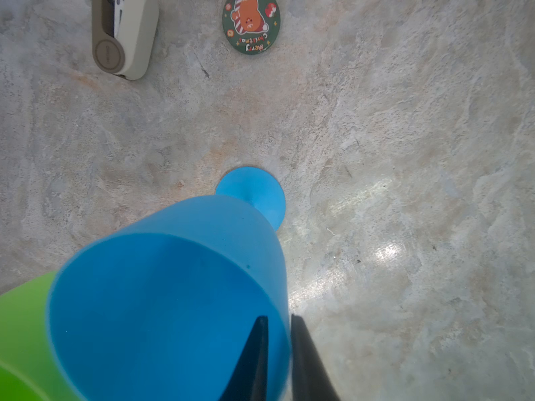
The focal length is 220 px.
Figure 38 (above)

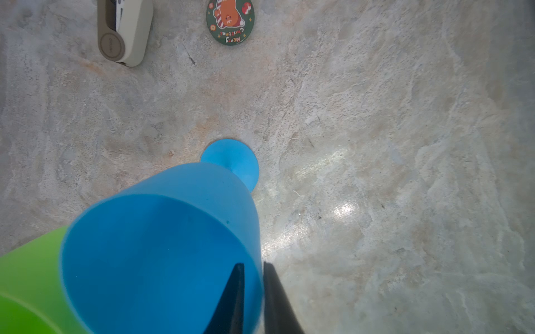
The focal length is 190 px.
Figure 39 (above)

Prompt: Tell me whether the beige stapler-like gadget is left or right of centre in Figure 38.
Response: left

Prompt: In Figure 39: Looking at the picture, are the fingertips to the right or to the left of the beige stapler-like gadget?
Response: right

